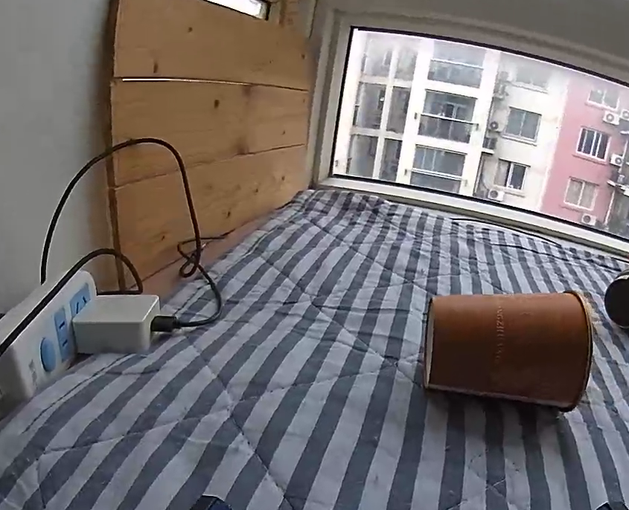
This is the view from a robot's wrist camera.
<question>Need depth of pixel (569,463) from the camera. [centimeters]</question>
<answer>19.1 cm</answer>
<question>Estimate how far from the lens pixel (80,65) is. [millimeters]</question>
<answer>311 mm</answer>
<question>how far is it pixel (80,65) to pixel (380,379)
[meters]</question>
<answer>0.330 m</answer>
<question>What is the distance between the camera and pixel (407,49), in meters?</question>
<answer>0.757 m</answer>
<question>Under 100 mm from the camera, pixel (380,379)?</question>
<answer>no</answer>
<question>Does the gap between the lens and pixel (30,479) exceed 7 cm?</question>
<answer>yes</answer>
